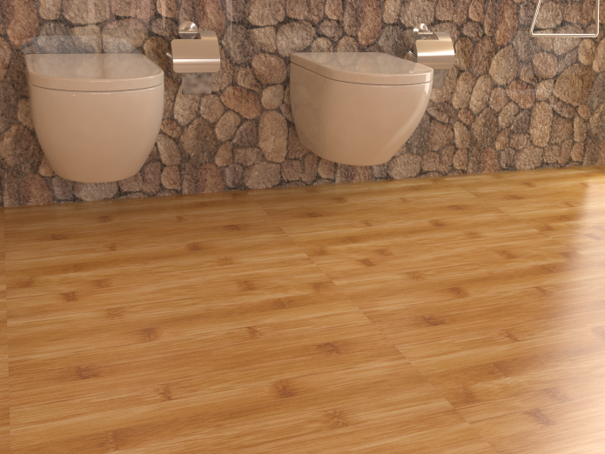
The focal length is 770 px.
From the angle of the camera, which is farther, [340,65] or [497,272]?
[340,65]

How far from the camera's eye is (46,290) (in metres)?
2.02

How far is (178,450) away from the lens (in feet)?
4.60

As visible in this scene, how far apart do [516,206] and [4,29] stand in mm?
1838

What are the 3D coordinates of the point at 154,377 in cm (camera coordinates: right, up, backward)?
(-31, -32, -164)

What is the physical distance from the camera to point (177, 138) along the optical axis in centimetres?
271

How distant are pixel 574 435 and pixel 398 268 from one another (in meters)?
0.84

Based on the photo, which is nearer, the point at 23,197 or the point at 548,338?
the point at 548,338

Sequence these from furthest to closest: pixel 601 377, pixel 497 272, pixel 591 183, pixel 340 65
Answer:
1. pixel 591 183
2. pixel 340 65
3. pixel 497 272
4. pixel 601 377

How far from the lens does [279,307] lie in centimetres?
197

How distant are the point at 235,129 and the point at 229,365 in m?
1.26

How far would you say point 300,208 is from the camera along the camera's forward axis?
2.72 meters

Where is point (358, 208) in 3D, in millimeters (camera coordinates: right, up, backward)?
(199, 67, -2740)

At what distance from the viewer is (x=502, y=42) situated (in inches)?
119

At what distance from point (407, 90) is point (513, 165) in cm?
104

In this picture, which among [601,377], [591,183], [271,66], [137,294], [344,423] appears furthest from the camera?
[591,183]

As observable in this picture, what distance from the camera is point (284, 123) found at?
111 inches

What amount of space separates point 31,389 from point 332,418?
0.61 meters

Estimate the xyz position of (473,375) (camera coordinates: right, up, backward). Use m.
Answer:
(0.38, -0.33, -1.68)

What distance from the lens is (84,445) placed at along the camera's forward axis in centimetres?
141

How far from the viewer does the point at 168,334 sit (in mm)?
1814

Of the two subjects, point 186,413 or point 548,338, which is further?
point 548,338

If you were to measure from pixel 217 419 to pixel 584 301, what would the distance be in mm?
1097
